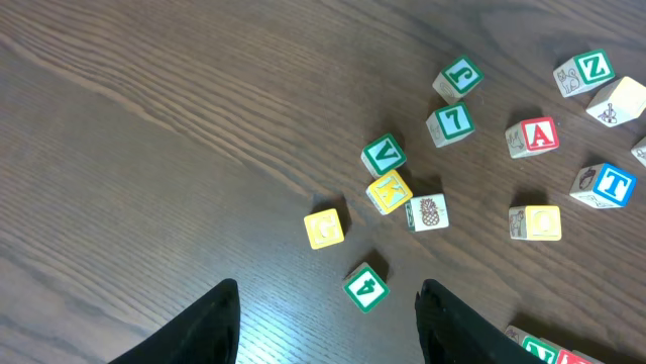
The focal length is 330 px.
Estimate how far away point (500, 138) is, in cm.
32.7
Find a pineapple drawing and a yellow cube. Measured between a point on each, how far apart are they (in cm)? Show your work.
Pineapple drawing: at (427, 206), depth ≈ 29.0 cm
Yellow cube: at (324, 228), depth ≈ 29.2 cm
Offset across the image ≈ 9.3 cm
Depth offset = 29.2 - 29.0 = 0.2 cm
Total distance = sqrt(offset across the image^2 + depth offset^2) = sqrt(9.3^2 + 0.2^2) = 9.3 cm
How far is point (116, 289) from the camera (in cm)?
32.3
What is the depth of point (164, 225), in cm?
32.9
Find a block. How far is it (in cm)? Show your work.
Location: (586, 71)
Edges: (576, 57), (591, 89)
Size in the image = sqrt((591 - 576)^2 + (89 - 57)^2) = 35 px
True size ≈ 3.3 cm
Distance = focal length * true size / size in the image = 330 * 3.3 / 35 = 31.1 cm
